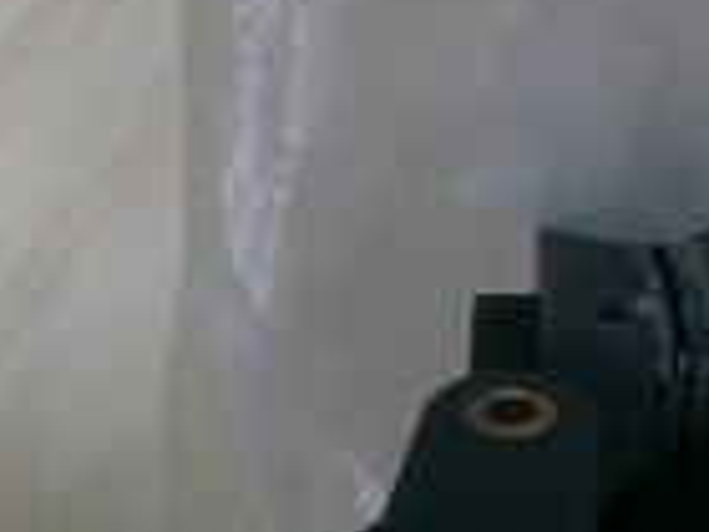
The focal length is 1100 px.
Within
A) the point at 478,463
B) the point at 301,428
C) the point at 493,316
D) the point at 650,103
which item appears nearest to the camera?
the point at 478,463

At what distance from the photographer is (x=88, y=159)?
0.16 metres

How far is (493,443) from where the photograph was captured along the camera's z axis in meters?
0.07

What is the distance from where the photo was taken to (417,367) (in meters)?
0.15

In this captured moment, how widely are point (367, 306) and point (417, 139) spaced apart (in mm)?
24

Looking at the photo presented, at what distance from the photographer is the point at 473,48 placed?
154 mm

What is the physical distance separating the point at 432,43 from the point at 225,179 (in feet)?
0.11

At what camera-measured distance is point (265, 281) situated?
0.15 meters

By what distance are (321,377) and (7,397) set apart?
0.142 feet

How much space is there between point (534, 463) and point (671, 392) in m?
0.02

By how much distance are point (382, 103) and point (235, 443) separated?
0.05 m

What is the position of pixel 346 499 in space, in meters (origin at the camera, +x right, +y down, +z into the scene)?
(0.000, 0.029, 0.142)

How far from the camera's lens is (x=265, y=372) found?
14.8cm

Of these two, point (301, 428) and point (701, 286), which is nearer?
point (701, 286)

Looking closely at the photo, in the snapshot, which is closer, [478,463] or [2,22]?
[478,463]

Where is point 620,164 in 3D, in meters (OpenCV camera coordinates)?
(0.028, -0.010, 0.112)

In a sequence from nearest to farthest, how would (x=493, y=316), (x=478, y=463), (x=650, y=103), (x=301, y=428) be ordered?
(x=478, y=463)
(x=493, y=316)
(x=650, y=103)
(x=301, y=428)

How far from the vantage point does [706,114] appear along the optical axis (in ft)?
0.41

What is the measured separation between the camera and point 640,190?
108 mm

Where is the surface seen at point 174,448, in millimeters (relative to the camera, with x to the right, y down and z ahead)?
(-23, 24, 155)

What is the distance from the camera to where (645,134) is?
0.388ft

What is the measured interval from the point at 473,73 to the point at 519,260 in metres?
0.03

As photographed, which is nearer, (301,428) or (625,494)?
(625,494)
